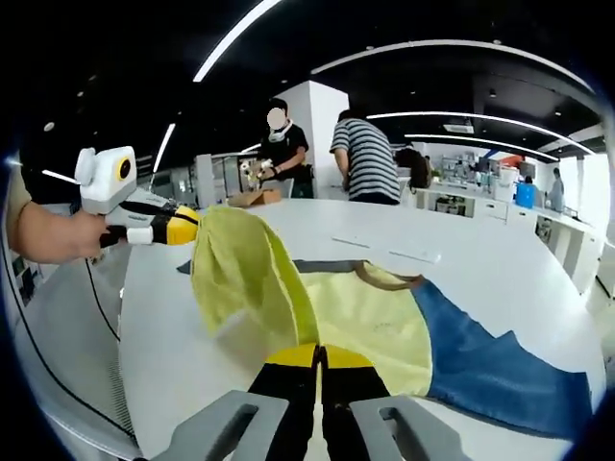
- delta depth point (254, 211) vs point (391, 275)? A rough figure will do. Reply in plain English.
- 0.77 metres farther.
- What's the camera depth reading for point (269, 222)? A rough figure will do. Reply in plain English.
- Approximately 0.85 metres.
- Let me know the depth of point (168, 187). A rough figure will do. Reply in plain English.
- That's 4.55 metres.
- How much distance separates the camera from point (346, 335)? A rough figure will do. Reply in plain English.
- It's roughly 0.23 metres from the lens.
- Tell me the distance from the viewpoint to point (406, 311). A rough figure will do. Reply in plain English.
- About 0.26 metres from the camera.
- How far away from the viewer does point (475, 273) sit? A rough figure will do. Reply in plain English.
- Roughly 0.33 metres from the viewpoint.
